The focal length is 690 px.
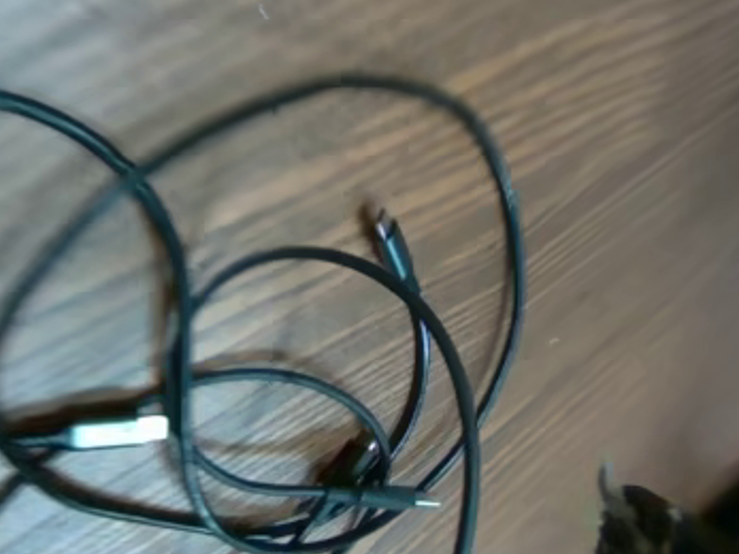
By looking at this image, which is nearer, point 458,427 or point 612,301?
point 458,427

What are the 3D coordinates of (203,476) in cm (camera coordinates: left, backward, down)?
(6.0, -24.5, 7.2)

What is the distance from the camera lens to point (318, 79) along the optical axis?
219mm

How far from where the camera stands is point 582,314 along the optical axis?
1.132 ft

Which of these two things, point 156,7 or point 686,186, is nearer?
point 156,7

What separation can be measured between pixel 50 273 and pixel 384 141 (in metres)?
0.12

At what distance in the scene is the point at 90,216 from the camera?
0.19 metres

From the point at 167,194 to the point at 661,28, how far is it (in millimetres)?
227

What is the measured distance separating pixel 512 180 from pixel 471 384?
0.09m

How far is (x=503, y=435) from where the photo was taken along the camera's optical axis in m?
0.34

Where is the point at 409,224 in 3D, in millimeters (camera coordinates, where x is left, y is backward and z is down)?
(-14, -262, -19)

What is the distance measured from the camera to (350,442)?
11.09 inches

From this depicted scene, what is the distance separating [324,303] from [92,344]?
0.08 m

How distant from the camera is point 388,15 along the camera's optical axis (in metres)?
0.23

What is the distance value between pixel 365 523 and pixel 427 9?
8.18 inches

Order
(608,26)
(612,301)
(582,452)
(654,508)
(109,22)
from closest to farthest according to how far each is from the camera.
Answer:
(654,508)
(109,22)
(608,26)
(612,301)
(582,452)

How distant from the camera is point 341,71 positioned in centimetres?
22.4

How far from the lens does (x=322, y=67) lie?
8.61 inches

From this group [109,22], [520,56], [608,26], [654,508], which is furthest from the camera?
[608,26]

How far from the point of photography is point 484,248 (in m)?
0.29

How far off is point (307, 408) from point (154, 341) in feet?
0.23

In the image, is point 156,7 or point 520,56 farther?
point 520,56

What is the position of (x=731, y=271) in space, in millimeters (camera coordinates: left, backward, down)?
(-199, -414, -3)
